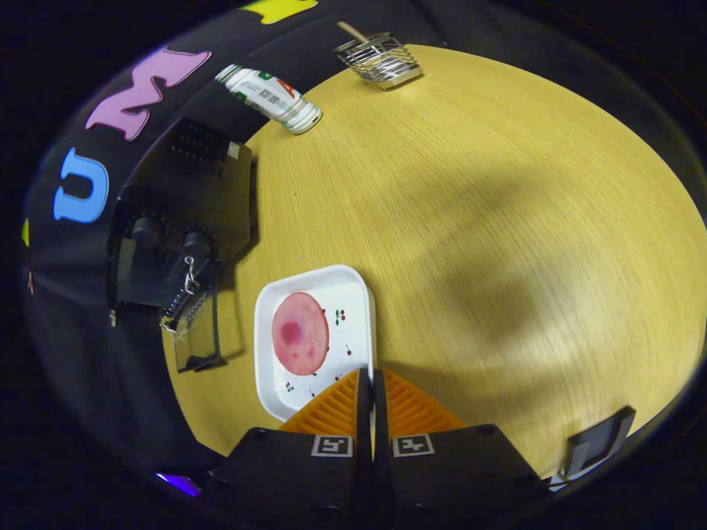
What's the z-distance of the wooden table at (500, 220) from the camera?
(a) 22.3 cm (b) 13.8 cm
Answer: (b)
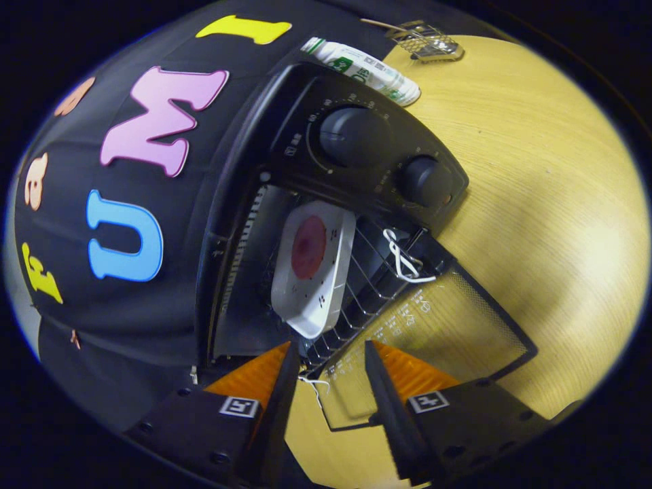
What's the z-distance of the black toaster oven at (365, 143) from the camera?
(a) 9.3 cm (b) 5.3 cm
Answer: (a)
